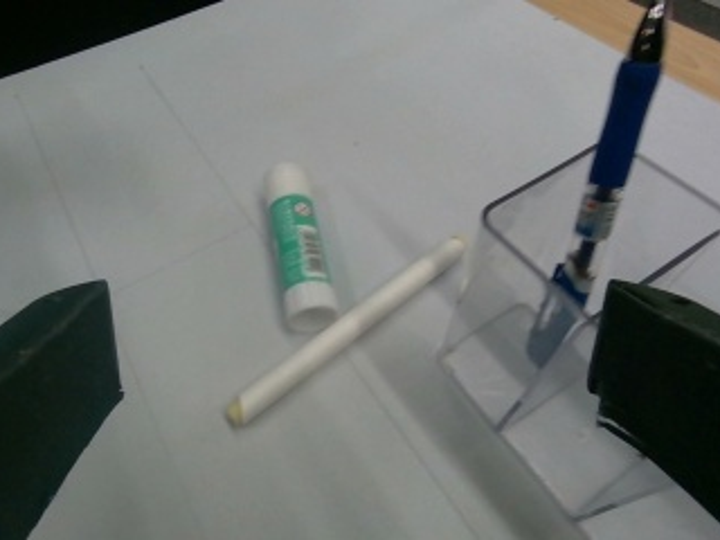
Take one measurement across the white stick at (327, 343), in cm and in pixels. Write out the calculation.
Real size ≈ 14.8 cm
Edge pixels: (228, 419), (463, 241)
Apparent size = √((463 - 228)² + (419 - 241)²) = 295 px
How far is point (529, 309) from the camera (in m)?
0.15
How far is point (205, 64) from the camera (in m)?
0.38
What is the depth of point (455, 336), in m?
0.21
